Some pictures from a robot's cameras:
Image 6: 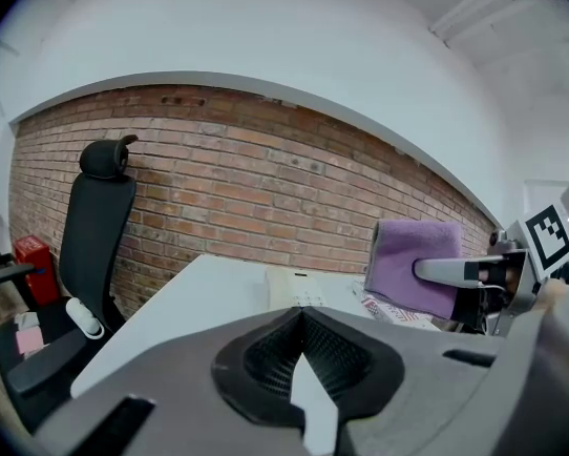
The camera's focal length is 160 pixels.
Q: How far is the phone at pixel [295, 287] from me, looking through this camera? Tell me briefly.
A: That's 15.7 in.
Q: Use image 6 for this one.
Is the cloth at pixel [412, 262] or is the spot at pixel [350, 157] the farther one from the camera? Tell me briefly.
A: The spot at pixel [350, 157] lies farther out.
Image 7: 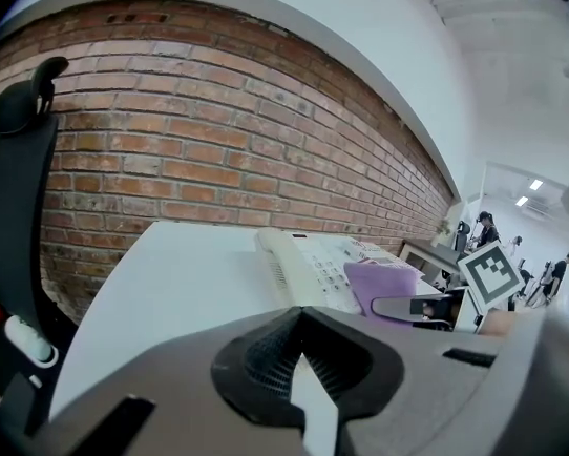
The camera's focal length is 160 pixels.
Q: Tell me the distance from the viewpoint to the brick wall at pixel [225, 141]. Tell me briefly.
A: Somewhere near 16.7 in.
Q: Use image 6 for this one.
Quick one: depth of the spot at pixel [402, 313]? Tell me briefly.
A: Its depth is about 13.9 in.
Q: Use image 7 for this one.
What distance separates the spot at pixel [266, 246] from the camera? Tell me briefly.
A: About 10.8 in.
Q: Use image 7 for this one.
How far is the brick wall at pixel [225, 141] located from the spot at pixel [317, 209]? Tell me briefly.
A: roughly 16.6 in
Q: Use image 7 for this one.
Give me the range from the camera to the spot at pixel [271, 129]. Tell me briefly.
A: Looks like 18.2 in.
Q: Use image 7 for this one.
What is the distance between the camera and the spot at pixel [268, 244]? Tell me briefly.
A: Maybe 10.7 in.
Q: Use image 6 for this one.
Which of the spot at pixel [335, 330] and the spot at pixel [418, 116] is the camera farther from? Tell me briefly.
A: The spot at pixel [418, 116], it's more distant.
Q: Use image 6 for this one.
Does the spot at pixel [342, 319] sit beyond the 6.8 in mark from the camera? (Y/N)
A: N
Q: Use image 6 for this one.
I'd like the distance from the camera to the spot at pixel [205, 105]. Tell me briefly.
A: It's 21.4 in away.
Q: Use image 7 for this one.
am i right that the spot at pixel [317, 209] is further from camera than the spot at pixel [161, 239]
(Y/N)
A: Y
